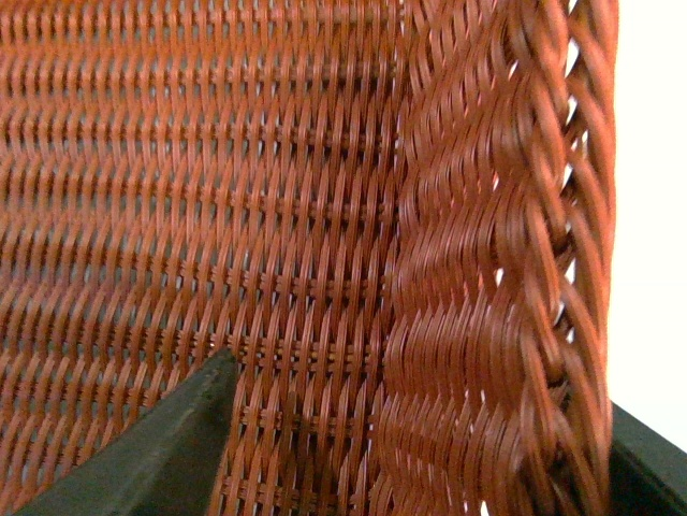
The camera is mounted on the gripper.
In this picture, how far from the camera is point (547, 353)?

Along the camera's viewing axis, point (547, 353) is 69 millimetres out.

Which object lies further away from the lens, point (393, 384) or point (245, 58)?

Measured from the camera, the farther of point (393, 384) and point (245, 58) is point (245, 58).

Point (268, 217) is further than point (566, 187) by how much?

The depth of point (268, 217) exceeds that of point (566, 187) by 73 millimetres.

